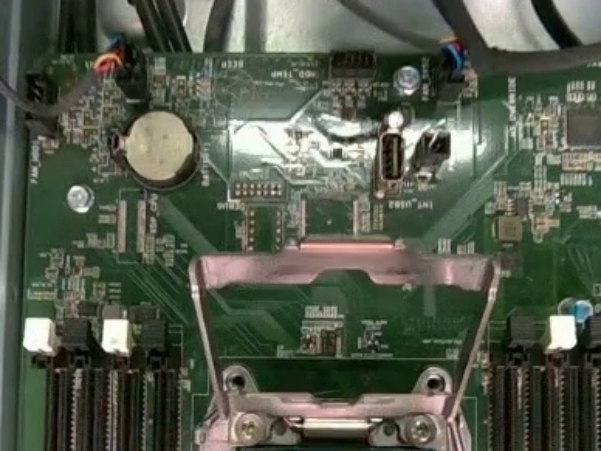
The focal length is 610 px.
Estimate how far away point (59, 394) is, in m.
0.171
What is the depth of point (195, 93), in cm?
17.9
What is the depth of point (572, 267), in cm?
17.4
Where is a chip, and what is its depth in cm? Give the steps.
Pixel: (584, 121)
Opposite edges: (586, 107), (586, 148)
Size in pixels = 148 − 107 = 41 px
Physical size ≈ 1.2 cm
Depth = focal length × physical size / size in pixels = 610 × 1.2 / 41 = 17.9 cm
